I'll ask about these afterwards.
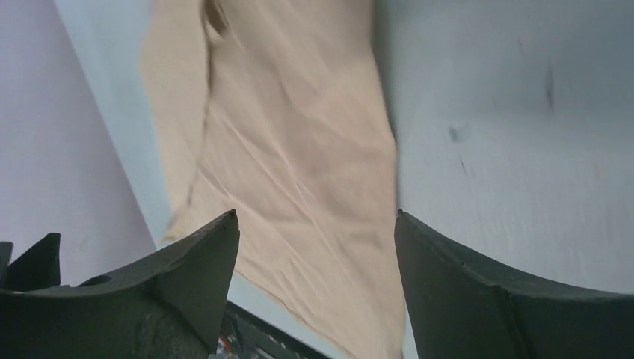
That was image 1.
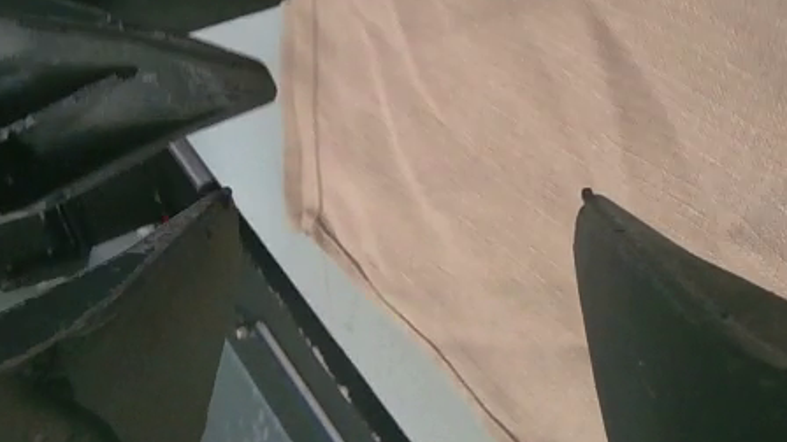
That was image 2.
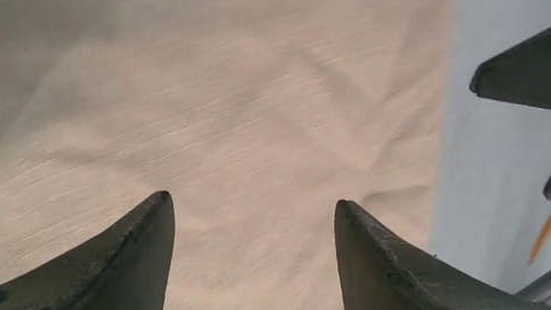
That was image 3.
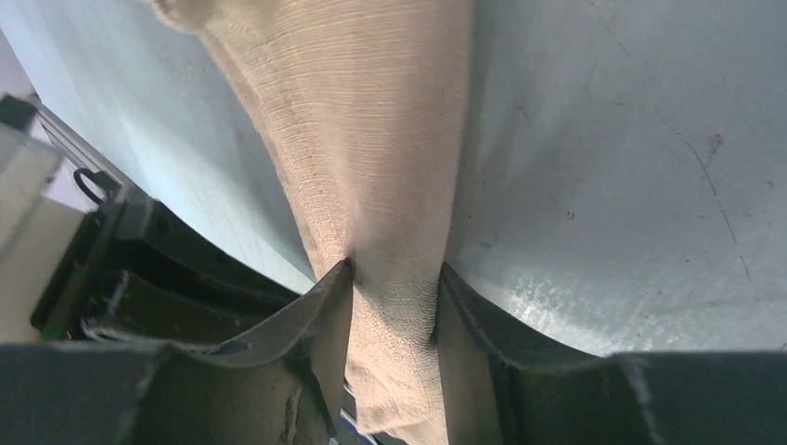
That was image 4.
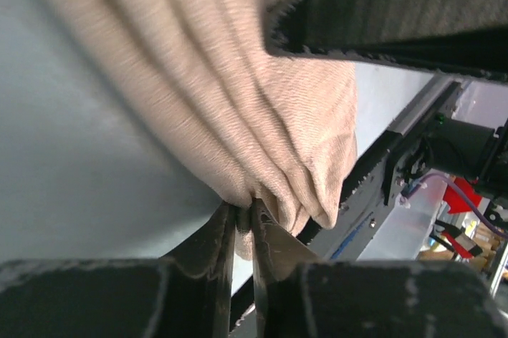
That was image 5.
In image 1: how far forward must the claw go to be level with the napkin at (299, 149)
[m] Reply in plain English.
Ignoring sideways offset, the napkin at (299, 149) is ahead of the fingertips along the gripper's pointing direction by 0.112 m.
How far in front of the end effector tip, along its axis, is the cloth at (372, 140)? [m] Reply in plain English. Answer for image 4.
The along-axis distance from the fingertips to the cloth at (372, 140) works out to 0.013 m.
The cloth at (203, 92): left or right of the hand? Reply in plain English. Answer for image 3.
In the photo, the cloth at (203, 92) is found to the left of the gripper.
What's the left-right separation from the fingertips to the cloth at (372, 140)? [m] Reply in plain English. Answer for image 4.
The side offset from the fingertips to the cloth at (372, 140) works out to 0.006 m left.
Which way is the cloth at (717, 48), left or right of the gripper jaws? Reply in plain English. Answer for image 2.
For alignment with the cloth at (717, 48), the direction of travel is right.
